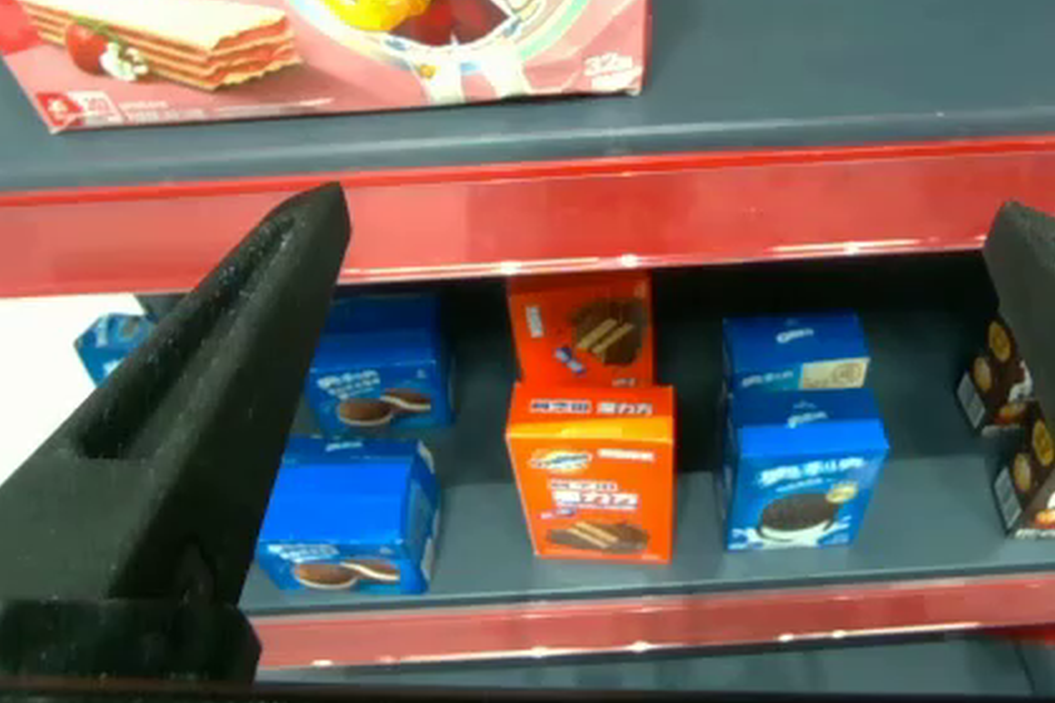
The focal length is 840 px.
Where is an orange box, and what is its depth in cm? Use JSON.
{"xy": [587, 434], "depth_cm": 49.8}
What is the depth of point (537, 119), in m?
0.303
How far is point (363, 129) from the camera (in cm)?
30.5
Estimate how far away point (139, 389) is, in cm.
8.7
